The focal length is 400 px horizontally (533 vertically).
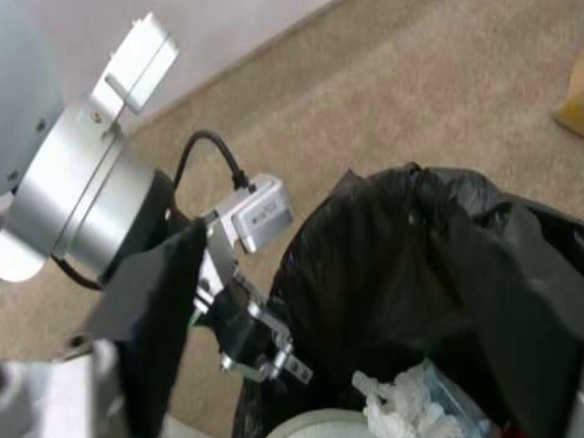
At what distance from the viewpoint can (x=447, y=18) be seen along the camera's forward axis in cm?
77.9

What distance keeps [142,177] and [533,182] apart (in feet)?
1.823

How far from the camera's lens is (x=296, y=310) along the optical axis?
291 mm

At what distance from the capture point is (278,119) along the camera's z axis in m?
0.779

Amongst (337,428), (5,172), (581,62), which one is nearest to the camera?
(5,172)

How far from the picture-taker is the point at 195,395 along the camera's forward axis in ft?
1.899

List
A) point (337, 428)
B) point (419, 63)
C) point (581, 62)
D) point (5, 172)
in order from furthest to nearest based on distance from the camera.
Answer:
point (419, 63) > point (581, 62) > point (337, 428) > point (5, 172)

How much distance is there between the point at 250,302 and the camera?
27.7 centimetres

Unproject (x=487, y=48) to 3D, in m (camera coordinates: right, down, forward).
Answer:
(0.351, -0.229, 0.721)

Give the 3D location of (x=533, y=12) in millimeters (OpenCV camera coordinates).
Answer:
(437, -279, 728)

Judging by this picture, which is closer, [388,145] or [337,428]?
[337,428]

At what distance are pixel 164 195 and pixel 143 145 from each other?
2.137ft

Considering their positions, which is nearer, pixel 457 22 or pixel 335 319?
pixel 335 319

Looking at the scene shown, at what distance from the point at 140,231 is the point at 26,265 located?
6.8 centimetres

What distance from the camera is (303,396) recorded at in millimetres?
313

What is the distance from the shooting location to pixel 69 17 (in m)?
0.711

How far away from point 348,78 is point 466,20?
0.773ft

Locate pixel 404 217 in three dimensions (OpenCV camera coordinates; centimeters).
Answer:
(6.0, 0.0, 21.1)

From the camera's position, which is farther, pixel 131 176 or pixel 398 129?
pixel 398 129

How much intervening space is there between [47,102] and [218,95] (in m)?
0.644

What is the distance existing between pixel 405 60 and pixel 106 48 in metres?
0.557

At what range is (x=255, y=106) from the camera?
31.97 inches

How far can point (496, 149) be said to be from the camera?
0.622m
